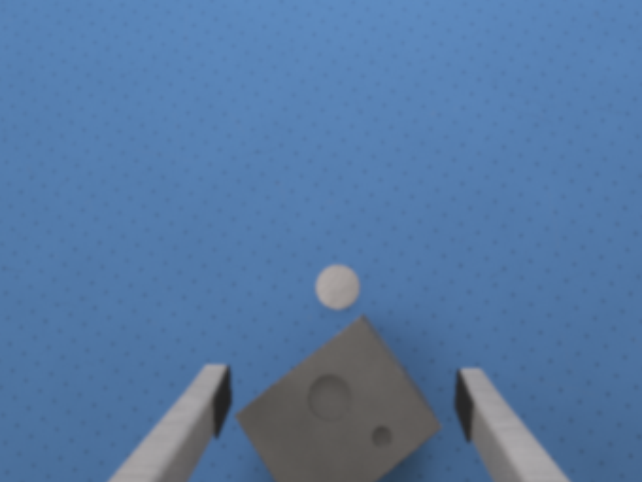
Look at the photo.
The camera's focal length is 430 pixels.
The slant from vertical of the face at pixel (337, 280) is 90°.
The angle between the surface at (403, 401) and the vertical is 90°.
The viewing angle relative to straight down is 10°.
